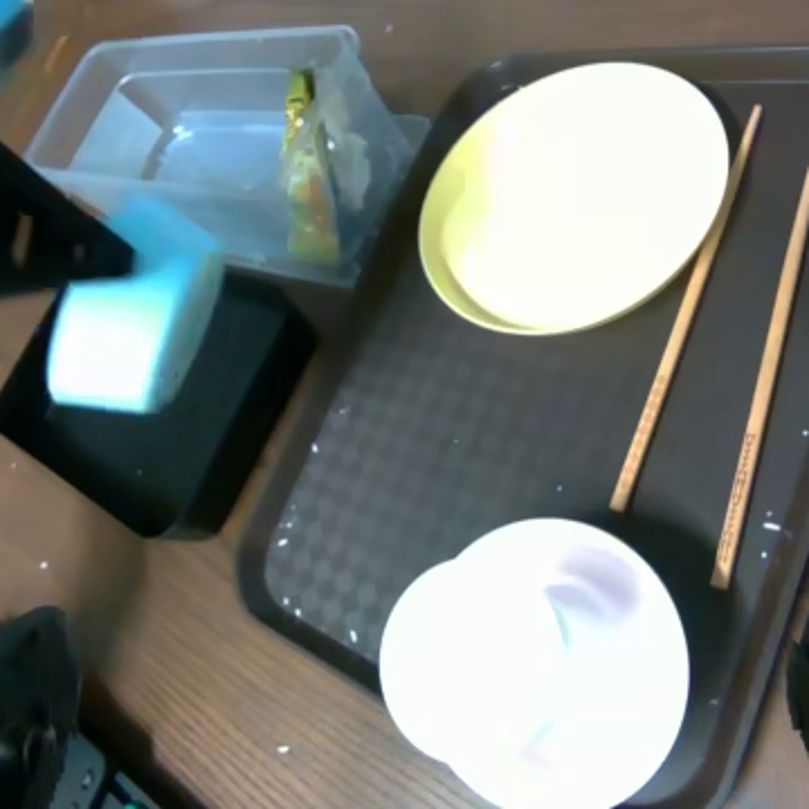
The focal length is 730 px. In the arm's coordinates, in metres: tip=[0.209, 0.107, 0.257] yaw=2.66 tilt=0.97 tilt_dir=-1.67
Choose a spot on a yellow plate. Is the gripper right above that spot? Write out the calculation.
Yellow plate: at (576, 189)
Spot straight below the gripper: (727, 724)
Offset right in the picture ≈ -0.037 m
Offset up in the picture ≈ 0.294 m
Picture right, in the arm's axes = (cos(yaw), sin(yaw)) = (cos(2.66), sin(2.66)) = (-0.886, 0.463)
Picture up, in the arm's axes = (-sin(yaw), cos(yaw)) = (-0.463, -0.886)
Move = offset right · picture right + offset up · picture up = -0.037 · (-0.886, 0.463) + 0.294 · (-0.463, -0.886) = (-0.103, -0.278) m
New position = tip + move = (0.209, 0.107) + (-0.103, -0.278) = (0.106, -0.171) m
Distance to move = √((-0.103)² + (-0.278)²) = 0.296 m
Lined up (within 0.02 m)? 0.296 ≥ 0.02, so no
